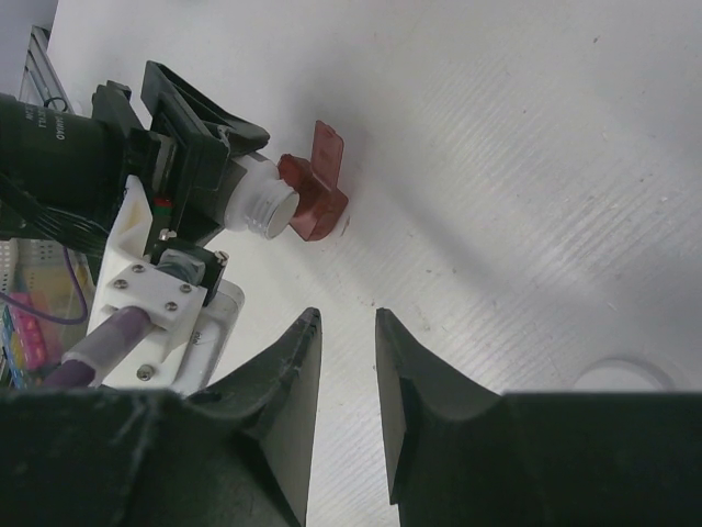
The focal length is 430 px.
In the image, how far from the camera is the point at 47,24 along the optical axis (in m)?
0.693

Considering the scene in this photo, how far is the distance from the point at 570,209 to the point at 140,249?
19.2cm

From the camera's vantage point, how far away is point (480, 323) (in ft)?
0.791

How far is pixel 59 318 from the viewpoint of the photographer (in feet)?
2.426

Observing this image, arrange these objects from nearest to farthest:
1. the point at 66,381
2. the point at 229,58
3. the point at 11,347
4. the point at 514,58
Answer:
1. the point at 66,381
2. the point at 514,58
3. the point at 229,58
4. the point at 11,347

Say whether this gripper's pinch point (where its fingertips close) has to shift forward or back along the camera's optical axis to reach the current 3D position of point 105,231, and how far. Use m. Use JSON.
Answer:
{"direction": "forward", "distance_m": 0.035}

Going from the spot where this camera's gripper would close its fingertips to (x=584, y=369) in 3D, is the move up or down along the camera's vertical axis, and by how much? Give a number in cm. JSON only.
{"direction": "down", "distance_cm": 3.3}

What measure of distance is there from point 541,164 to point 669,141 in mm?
53

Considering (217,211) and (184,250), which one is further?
(217,211)

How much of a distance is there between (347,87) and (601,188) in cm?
17.5

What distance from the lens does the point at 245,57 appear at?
0.358 meters

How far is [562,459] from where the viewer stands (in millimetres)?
31

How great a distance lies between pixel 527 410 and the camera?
0.111 feet

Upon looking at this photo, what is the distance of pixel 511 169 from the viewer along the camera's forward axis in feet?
0.742

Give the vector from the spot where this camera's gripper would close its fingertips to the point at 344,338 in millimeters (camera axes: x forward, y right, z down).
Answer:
(155, -4, 34)

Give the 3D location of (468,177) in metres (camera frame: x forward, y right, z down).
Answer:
(0.241, 0.066, -0.050)

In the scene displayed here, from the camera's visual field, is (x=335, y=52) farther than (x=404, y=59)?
Yes

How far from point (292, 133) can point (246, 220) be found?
101mm

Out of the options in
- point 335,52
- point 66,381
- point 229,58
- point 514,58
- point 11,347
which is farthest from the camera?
point 11,347

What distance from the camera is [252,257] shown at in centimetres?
36.2

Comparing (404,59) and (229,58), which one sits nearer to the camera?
(404,59)

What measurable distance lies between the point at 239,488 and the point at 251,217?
0.216m

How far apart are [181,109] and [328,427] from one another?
0.782 ft

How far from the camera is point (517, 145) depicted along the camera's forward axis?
0.224 m

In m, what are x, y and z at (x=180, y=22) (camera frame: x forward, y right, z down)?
(0.416, -0.170, -0.240)

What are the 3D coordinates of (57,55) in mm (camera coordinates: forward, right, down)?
(622, -435, -311)

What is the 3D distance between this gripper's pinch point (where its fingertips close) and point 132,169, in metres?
0.107
